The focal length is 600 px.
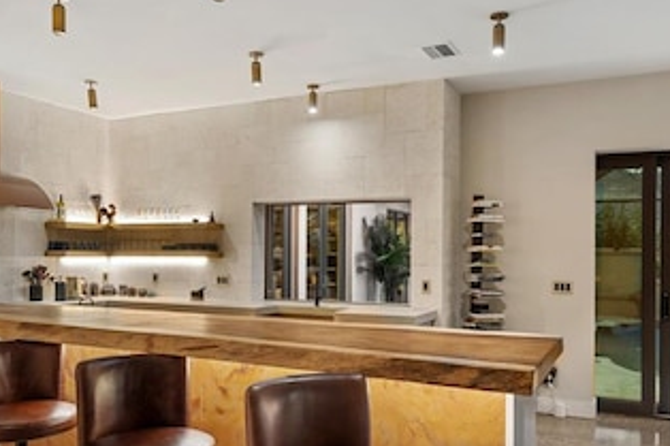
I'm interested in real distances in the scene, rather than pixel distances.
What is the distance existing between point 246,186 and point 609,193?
352cm

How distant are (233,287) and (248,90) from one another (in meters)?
2.03

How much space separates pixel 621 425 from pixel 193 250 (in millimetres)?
4403

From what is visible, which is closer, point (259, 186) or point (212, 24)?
point (212, 24)

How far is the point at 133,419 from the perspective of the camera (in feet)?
6.84

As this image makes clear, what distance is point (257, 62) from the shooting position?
15.1 ft

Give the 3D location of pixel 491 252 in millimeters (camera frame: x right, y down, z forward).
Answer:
(1505, 308, 5886)

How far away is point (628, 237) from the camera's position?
5.66m

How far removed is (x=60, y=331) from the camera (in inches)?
106

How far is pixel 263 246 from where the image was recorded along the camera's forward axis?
6313 millimetres

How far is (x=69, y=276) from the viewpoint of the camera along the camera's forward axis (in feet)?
21.1

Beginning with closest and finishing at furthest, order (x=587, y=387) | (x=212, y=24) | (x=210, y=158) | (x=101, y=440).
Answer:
(x=101, y=440), (x=212, y=24), (x=587, y=387), (x=210, y=158)

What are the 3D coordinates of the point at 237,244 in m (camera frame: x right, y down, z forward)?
(-1.04, 0.24, 6.27)

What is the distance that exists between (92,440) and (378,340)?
114cm

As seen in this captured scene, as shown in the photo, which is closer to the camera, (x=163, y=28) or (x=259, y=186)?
(x=163, y=28)

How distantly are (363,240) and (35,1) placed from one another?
4525 millimetres

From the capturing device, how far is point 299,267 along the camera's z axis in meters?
6.75

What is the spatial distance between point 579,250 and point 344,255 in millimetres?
2444

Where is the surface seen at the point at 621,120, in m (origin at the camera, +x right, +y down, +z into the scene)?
(2.54, -0.89, 5.56)

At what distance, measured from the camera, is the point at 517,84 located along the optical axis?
226 inches

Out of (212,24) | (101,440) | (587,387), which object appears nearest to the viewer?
(101,440)

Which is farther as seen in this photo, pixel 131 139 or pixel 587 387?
pixel 131 139

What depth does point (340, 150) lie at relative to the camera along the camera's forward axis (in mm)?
5872
